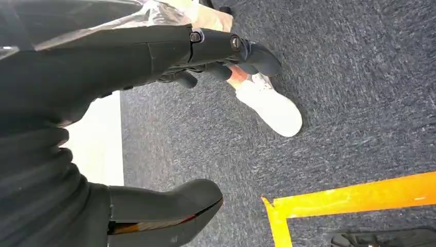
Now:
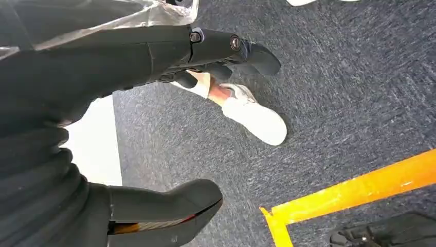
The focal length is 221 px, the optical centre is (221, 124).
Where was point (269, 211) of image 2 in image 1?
[271, 202]
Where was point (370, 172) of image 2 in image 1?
[387, 180]
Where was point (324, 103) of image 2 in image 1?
[348, 99]
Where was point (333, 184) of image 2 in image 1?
[344, 186]
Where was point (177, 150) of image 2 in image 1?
[181, 126]
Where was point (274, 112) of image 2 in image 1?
[291, 102]
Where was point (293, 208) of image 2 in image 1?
[297, 203]
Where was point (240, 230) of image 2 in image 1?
[238, 216]
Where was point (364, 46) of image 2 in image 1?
[406, 41]
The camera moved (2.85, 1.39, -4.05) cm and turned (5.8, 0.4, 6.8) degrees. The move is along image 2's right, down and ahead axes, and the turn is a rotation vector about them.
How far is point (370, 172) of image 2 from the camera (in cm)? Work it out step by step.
Match in image 1: (387, 180)
Lens distortion: small
With the camera's turn undone = (387, 180) rotated by (-5.8, -0.4, -6.8) degrees = (396, 183)
Parallax in x = 396 - 370 = 26 px
Pixels from centre = 396 - 221 = 175 px
Depth = (focal length * move right - pixels from centre * move ahead) / parallax = (221 * 2.85 - 175 * (-4.05)) / 26 = (629.85 - (-708.75)) / 26 = 1338.6 / 26 = 51.5 cm
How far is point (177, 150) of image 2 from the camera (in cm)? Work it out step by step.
Match in image 1: (181, 126)
Lens distortion: small
With the camera's turn undone = (181, 126) rotated by (-5.8, -0.4, -6.8) degrees = (181, 153)
Parallax in x = 181 - 177 = 4 px, too small to triangulate
Depth ≈ 108.6 cm
